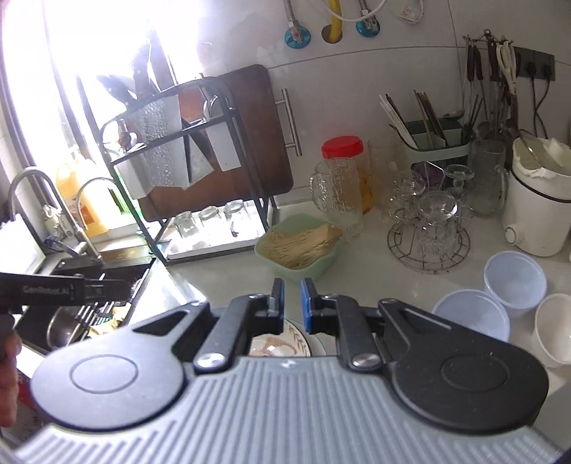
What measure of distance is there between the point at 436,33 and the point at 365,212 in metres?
0.47

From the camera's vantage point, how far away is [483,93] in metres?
0.43

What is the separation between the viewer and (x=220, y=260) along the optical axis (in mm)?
576

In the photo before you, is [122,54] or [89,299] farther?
[122,54]

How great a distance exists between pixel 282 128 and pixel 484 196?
0.46 m

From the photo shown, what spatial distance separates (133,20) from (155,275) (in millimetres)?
695

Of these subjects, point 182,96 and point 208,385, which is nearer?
point 208,385

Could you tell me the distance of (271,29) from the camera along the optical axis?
454 mm

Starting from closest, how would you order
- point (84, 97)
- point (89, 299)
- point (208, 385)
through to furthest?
point (208, 385), point (89, 299), point (84, 97)

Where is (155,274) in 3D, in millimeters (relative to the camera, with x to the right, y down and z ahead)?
(-338, 134, 594)

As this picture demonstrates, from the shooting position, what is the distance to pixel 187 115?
441mm

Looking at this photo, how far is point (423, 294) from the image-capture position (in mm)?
373

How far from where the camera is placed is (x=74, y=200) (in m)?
0.69

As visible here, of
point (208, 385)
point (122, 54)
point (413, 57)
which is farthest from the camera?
point (122, 54)

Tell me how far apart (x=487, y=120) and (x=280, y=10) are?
0.54 meters

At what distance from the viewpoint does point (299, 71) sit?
0.51 m

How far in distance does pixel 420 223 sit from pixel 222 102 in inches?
15.16

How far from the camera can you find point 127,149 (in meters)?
0.45

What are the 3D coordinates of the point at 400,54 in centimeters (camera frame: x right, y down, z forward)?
(24.7, -37.2, 46.4)

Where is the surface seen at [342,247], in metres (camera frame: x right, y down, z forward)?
(0.104, 0.053, 0.514)

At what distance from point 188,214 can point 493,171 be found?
688mm

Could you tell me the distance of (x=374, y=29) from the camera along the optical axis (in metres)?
0.43

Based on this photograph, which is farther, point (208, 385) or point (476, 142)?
point (476, 142)
